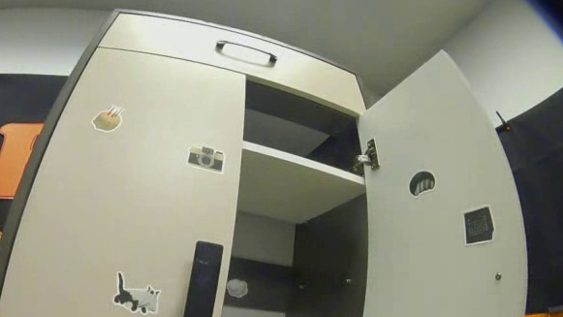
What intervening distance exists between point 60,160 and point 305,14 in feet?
6.789

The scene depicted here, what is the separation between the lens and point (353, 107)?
63.9 centimetres

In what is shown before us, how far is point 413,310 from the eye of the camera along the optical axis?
1.121 ft

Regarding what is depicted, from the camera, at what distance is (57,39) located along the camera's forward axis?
4.815ft

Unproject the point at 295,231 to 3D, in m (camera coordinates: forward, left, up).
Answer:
(0.755, -0.038, -0.199)

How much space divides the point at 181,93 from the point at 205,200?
0.663 feet

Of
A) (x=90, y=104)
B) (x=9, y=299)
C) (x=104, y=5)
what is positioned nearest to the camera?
(x=9, y=299)

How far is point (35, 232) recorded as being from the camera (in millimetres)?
252

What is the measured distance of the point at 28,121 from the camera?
77.0cm

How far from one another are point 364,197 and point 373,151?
93mm

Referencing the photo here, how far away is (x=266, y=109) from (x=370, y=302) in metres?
0.442

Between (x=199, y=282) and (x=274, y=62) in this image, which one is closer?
(x=199, y=282)

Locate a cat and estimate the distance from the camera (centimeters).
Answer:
(137,297), 27.5 centimeters

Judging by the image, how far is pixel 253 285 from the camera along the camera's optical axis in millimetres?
636

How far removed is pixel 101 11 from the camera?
172.6cm

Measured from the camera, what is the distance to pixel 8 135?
714 millimetres

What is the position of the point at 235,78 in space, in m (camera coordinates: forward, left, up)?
(0.532, 0.069, 0.161)

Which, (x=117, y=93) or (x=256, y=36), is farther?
(x=256, y=36)
